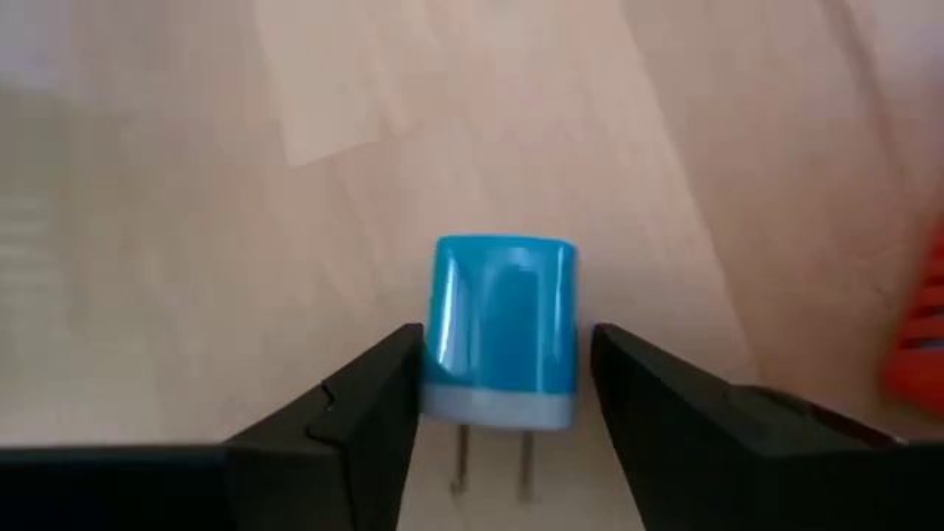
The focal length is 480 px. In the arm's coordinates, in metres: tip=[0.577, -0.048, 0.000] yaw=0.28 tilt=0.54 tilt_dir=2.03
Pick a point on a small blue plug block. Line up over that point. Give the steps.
Small blue plug block: at (502, 316)
Going straight down, the gripper lands at: (516, 343)
Offset right in the image ≈ -0.003 m
Offset up in the image ≈ 0.005 m
Image right, in the arm's axes = (cos(yaw), sin(yaw)) = (cos(0.28), sin(0.28)) = (0.961, 0.276)
Image up, in the arm's axes = (-sin(yaw), cos(yaw)) = (-0.276, 0.961)
Move = offset right · image right + offset up · image up = -0.003 · (0.961, 0.276) + 0.005 · (-0.276, 0.961) = (-0.004, 0.004) m
New position = tip + move = (0.577, -0.048) + (-0.004, 0.004) = (0.573, -0.044) m
Distance to move = √((-0.004)² + 0.004²) = 0.006 m
Lined up to begin with (within 0.02 m)? 0.006 < 0.02, so yes
